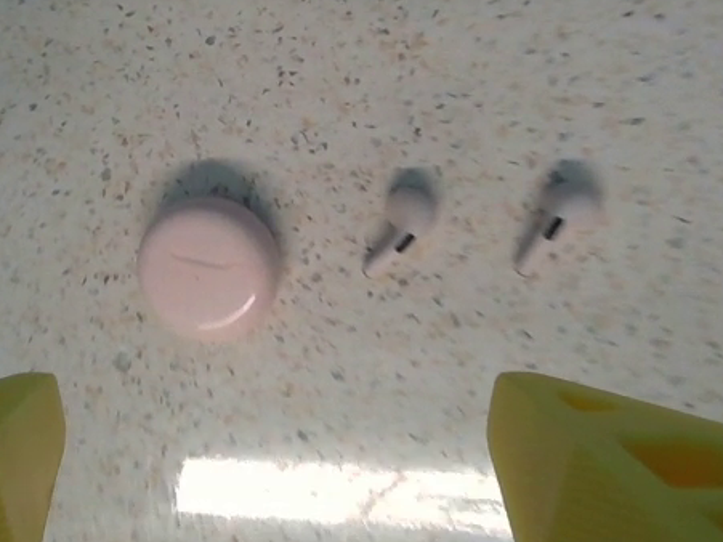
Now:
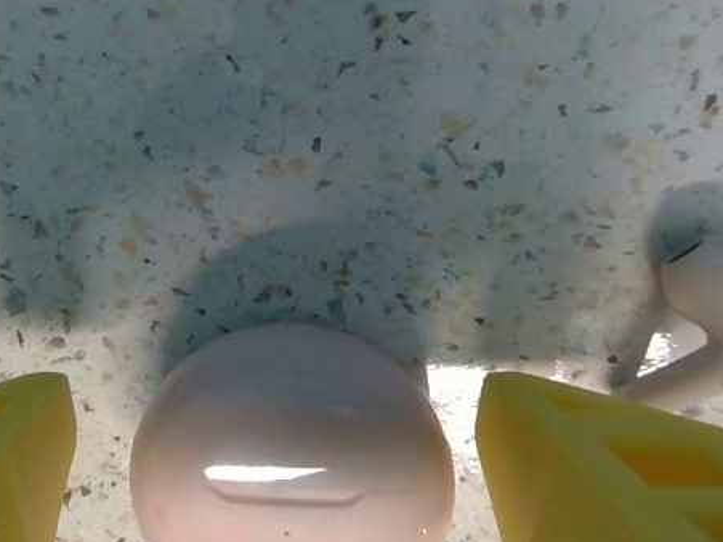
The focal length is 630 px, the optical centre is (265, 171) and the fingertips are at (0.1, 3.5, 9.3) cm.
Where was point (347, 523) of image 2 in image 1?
[223, 277]
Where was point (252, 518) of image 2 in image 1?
[184, 267]
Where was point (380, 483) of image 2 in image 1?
[239, 260]
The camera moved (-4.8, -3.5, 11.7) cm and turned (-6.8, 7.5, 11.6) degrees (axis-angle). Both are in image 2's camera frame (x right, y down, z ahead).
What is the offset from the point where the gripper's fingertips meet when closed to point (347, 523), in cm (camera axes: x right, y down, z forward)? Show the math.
In image 1: (223, 277)
Lens distortion: small
Corrected for the turn = (223, 277) rotated by (6.8, -7.5, -11.6) degrees = (155, 217)
Disparity in y = 217 - 523 = -306 px
Pixels from centre = 217 - 171 = 46 px
Depth = (focal length * move down - pixels from centre * move ahead) / disparity = (630 * (-3.5) - 46 * 11.7) / (-306) = (-2205 - 538.2) / (-306) = -2743.2 / (-306) = 9.0 cm
Right of the camera = (x - centre x) * depth / focal length = (347 - 265) * 9.0 / 630 = 1.2 cm
Down from the camera = (y - centre y) * depth / focal length = (523 - 171) * 9.0 / 630 = 5.0 cm
From the fingertips = (right, down, depth) - fingertips = (1.2, 5.0, 9.0) - (0.1, 3.5, 9.3) = (1.1, 1.5, -0.3) cm
Between the fingers? maybe
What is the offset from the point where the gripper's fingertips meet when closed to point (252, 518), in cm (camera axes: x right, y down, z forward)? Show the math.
In image 1: (184, 267)
Lens distortion: small
Corrected for the turn = (184, 267) rotated by (6.8, -7.5, -11.6) degrees = (114, 216)
Disparity in y = 216 - 518 = -302 px
Pixels from centre = 216 - 171 = 45 px
Depth = (focal length * move down - pixels from centre * move ahead) / disparity = (630 * (-3.5) - 45 * 11.7) / (-302) = (-2205 - 526.5) / (-302) = -2731.5 / (-302) = 9.0 cm
Right of the camera = (x - centre x) * depth / focal length = (252 - 265) * 9.0 / 630 = -0.2 cm
Down from the camera = (y - centre y) * depth / focal length = (518 - 171) * 9.0 / 630 = 5.0 cm
From the fingertips = (right, down, depth) - fingertips = (-0.2, 5.0, 9.0) - (0.1, 3.5, 9.3) = (-0.3, 1.5, -0.3) cm
Between the fingers? maybe
